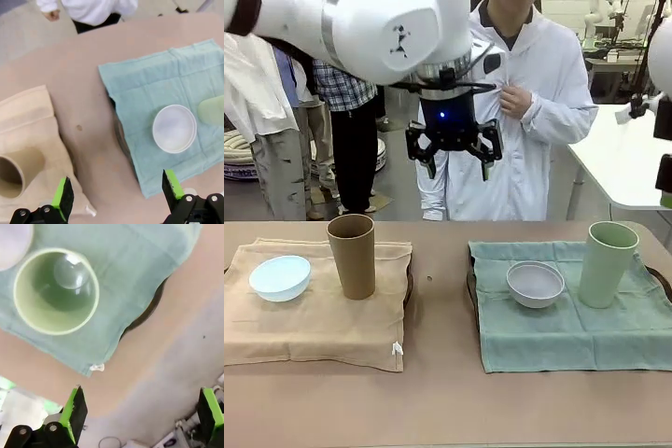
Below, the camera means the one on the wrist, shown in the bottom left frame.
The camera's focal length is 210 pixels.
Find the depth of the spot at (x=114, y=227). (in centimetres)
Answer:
The camera is 31.2 cm from the spot at (x=114, y=227).
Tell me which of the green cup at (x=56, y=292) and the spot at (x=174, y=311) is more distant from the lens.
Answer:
It would be the spot at (x=174, y=311).
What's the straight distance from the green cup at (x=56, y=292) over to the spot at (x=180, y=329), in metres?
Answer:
Roughly 0.257 m.
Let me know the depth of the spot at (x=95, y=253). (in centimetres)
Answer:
It's roughly 32.9 cm from the lens.
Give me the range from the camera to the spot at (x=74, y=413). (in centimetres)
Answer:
About 11.6 cm.
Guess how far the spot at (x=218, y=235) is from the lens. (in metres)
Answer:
Roughly 0.334 m.
